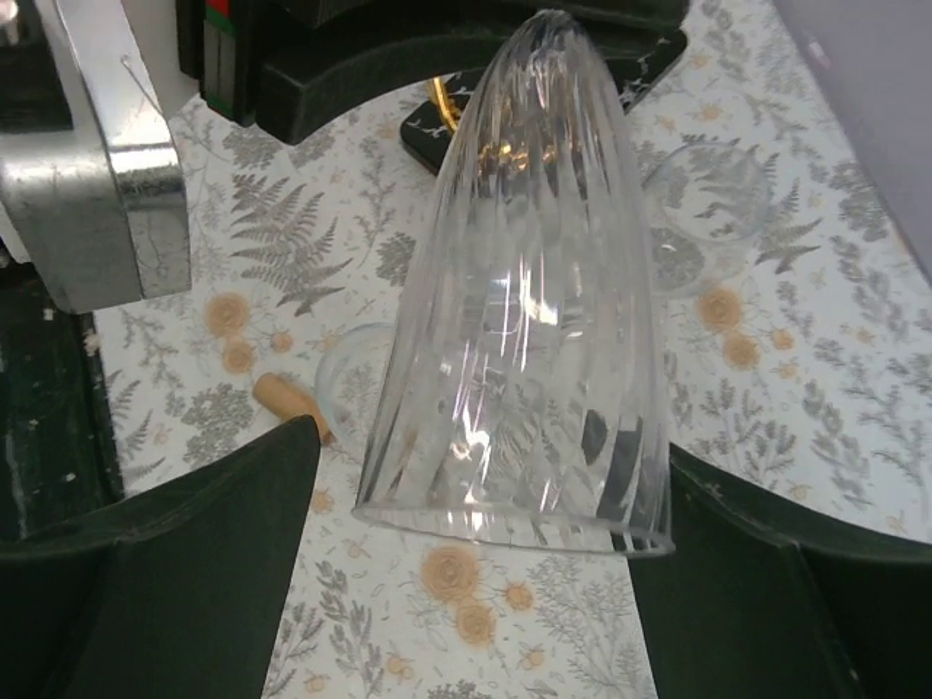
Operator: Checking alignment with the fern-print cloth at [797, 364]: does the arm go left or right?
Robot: Hmm, right.
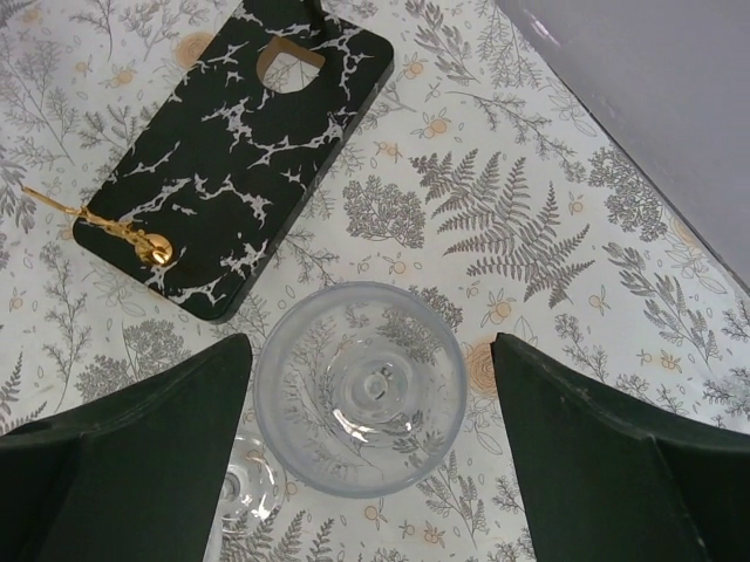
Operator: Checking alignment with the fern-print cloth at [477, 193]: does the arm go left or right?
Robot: Hmm, right.
